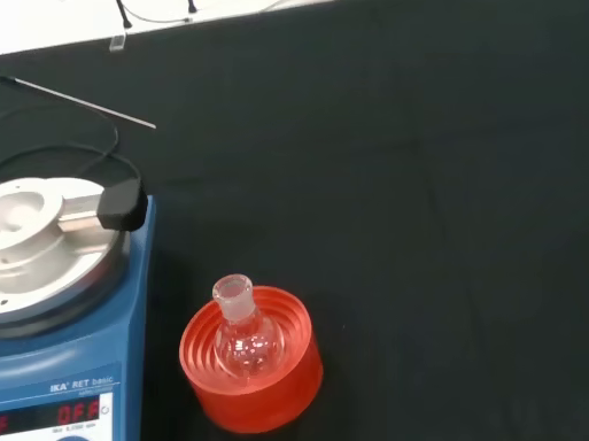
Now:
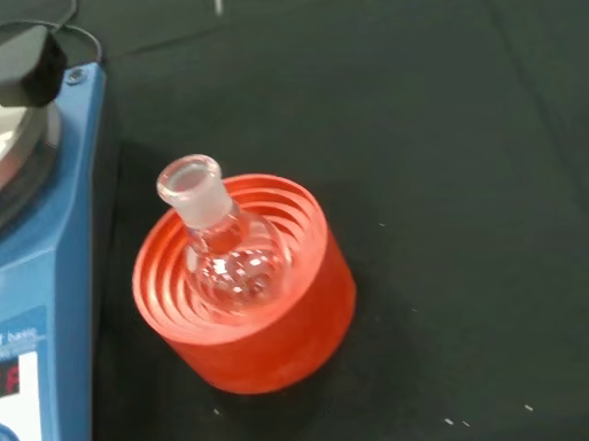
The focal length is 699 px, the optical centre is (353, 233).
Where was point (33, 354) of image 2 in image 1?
[110, 393]
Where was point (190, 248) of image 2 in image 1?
[219, 331]
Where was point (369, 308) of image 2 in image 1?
[330, 382]
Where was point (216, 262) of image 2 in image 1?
[237, 342]
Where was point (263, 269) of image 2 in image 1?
[264, 350]
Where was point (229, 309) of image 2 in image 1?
[240, 374]
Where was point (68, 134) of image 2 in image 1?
[133, 247]
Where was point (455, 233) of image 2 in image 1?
[390, 337]
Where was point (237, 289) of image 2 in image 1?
[246, 362]
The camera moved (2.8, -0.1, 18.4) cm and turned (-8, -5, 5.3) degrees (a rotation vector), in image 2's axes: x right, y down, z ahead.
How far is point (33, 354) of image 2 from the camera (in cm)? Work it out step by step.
Match in image 1: (110, 393)
Lens distortion: small
Without the rotation = (110, 393) rotated by (8, 5, -5.3) degrees = (192, 308)
Disparity in x = 192 - 33 = 159 px
Pixels from centre = 192 - 353 = -161 px
Depth = (focal length * move right - pixels from centre * move ahead) / disparity = (699 * 2.8 - (-161) * 18.4) / 159 = (1957.2 - (-2962.4)) / 159 = 4919.6 / 159 = 30.9 cm
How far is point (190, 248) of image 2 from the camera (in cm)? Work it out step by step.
Match in image 1: (219, 331)
Lens distortion: small
Without the rotation = (219, 331) rotated by (8, 5, -5.3) degrees = (287, 241)
Disparity in x = 287 - 190 = 97 px
Pixels from centre = 287 - 353 = -66 px
Depth = (focal length * move right - pixels from centre * move ahead) / disparity = (699 * 2.8 - (-66) * 18.4) / 97 = (1957.2 - (-1214.4)) / 97 = 3171.6 / 97 = 32.7 cm
